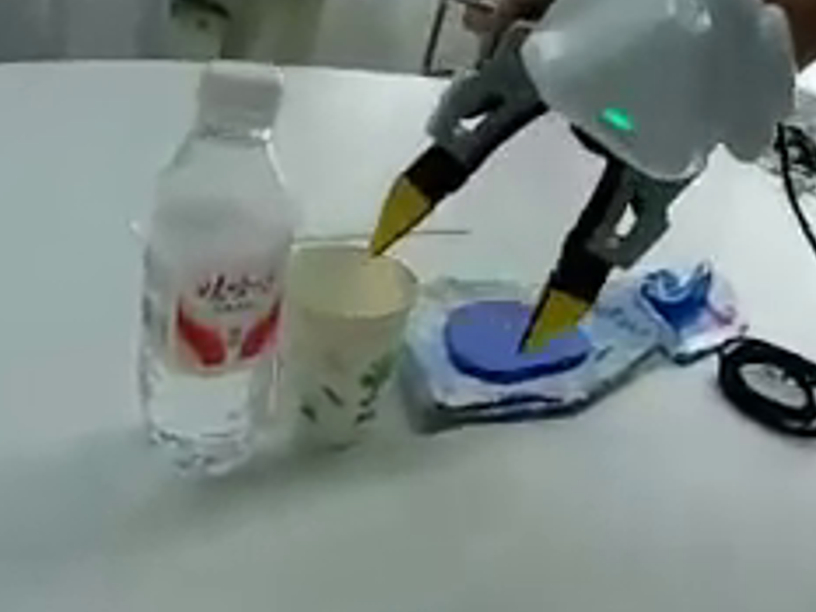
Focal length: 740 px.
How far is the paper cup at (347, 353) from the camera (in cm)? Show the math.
Actual size ≈ 9.5 cm
Endpoints: (341, 447), (354, 251)
Size in the image = √((354 − 341)² + (447 − 251)²) = 196 px
Depth = focal length × actual size ÷ size in the image = 740 × 9.5 ÷ 196 = 35.9 cm
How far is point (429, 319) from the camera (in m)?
0.47
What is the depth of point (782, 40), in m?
0.20
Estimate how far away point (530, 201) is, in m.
0.77
